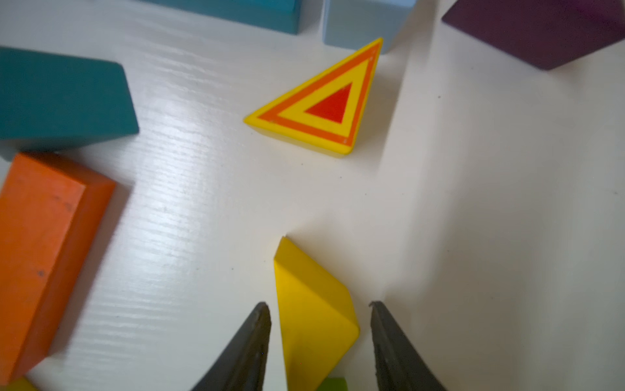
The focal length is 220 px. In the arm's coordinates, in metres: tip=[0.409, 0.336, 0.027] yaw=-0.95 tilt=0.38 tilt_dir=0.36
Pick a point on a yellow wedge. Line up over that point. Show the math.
Yellow wedge: pixel (304, 281)
Where the gripper would land: (318, 316)
Gap right in the picture ≈ -0.007 m
Gap up in the picture ≈ 0.020 m
Picture right, in the arm's axes = (cos(yaw), sin(yaw)) = (cos(-0.95), sin(-0.95)) = (0.582, -0.813)
Picture up, in the arm's axes = (-sin(yaw), cos(yaw)) = (0.813, 0.582)
Move = gap right × picture right + gap up × picture up = -0.007 × (0.582, -0.813) + 0.020 × (0.813, 0.582) = (0.012, 0.017) m
Target = tip + move = (0.409, 0.336) + (0.012, 0.017) = (0.421, 0.353) m
Distance to move = √(0.012² + 0.017²) = 0.021 m
Lined up before moving (within 0.02 m)? 0.021 ≥ 0.02, so no
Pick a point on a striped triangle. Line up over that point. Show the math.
Striped triangle: pixel (325, 111)
Where the gripper would land: (318, 316)
Gap right in the picture ≈ 0.001 m
Gap up in the picture ≈ 0.078 m
Picture right, in the arm's axes = (cos(yaw), sin(yaw)) = (cos(-0.95), sin(-0.95)) = (0.582, -0.813)
Picture up, in the arm's axes = (-sin(yaw), cos(yaw)) = (0.813, 0.582)
Move = gap right × picture right + gap up × picture up = 0.001 × (0.582, -0.813) + 0.078 × (0.813, 0.582) = (0.064, 0.045) m
Target = tip + move = (0.409, 0.336) + (0.064, 0.045) = (0.473, 0.381) m
Distance to move = √(0.064² + 0.045²) = 0.078 m
Lined up before moving (within 0.02 m)? 0.078 ≥ 0.02, so no
